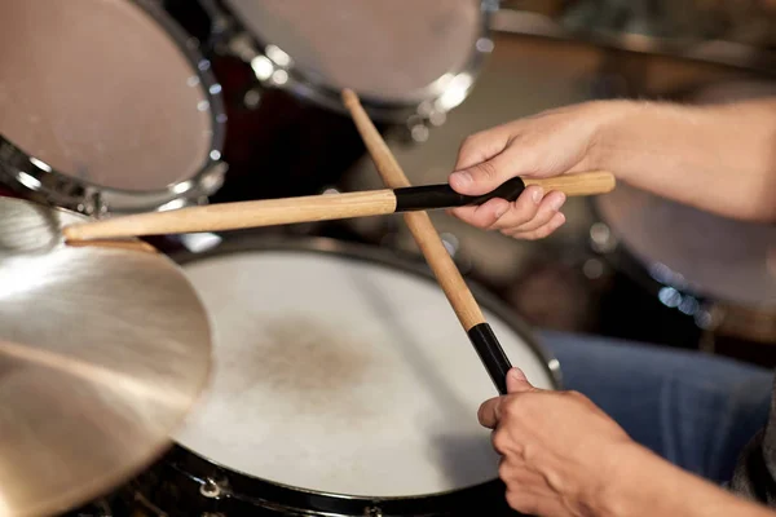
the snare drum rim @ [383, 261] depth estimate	128 cm
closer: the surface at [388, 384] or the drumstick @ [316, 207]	the drumstick @ [316, 207]
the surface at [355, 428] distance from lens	109 cm
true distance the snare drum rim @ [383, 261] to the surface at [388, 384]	17 cm
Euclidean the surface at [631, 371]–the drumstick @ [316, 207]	45 cm
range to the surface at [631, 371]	128 cm
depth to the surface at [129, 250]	94 cm
